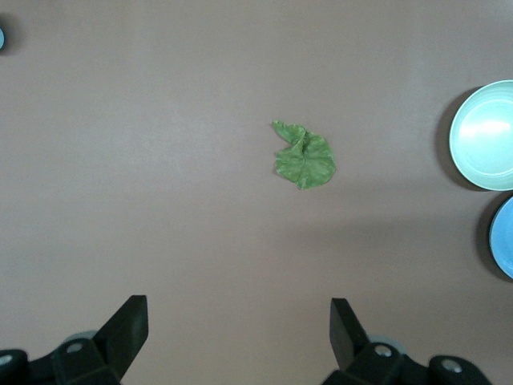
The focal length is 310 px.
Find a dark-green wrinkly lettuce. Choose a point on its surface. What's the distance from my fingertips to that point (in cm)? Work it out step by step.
Where the fingertips would meet: at (239, 313), depth ≈ 16.4 cm
Dark-green wrinkly lettuce: at (304, 156), depth ≈ 59.6 cm
Ahead = object depth − fingertip depth = 59.6 − 16.4 = 43.2 cm
Right of the fingertips ≈ 9.8 cm
Down from the fingertips ≈ -13.9 cm
Straight-line distance = √(ahead² + right² + down²) = √(43.2² + 9.8² + (-13.9)²) = 46.4 cm
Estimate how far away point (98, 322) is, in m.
0.650
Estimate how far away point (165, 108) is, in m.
0.598
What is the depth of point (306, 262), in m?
0.622
